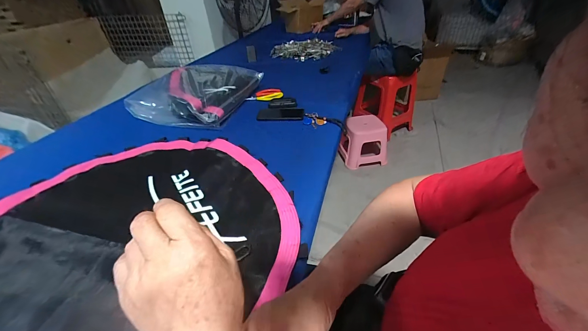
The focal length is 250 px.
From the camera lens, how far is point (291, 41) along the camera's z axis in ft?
5.596

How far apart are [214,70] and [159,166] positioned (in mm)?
526

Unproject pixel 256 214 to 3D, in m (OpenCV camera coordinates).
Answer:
(-0.082, 0.108, 0.549)

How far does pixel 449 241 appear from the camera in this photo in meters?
0.266

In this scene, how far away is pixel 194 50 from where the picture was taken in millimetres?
2084

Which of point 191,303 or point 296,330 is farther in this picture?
point 296,330

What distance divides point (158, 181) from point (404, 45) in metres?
2.111

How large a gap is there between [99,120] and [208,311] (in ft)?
3.367

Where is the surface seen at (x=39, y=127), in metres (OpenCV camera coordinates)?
(-1.512, -0.225, 1.484)

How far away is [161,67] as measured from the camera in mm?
2325

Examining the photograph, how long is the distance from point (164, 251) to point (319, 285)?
0.521ft

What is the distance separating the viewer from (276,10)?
2.116 m

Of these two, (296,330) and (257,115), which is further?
(257,115)

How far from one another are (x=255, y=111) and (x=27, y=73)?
131.8cm

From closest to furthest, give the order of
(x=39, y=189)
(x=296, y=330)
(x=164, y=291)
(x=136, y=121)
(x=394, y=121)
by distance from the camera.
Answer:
(x=164, y=291) → (x=296, y=330) → (x=39, y=189) → (x=136, y=121) → (x=394, y=121)

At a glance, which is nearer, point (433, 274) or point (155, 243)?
point (155, 243)

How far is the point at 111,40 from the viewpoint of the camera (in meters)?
2.170

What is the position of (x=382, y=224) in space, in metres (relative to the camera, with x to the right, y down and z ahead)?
(0.124, 0.082, 0.347)

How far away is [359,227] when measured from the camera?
344mm

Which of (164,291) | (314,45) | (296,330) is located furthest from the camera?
(314,45)

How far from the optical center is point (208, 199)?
58.5 cm

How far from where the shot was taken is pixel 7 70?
1.456 meters

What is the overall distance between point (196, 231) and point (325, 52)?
1.705 metres
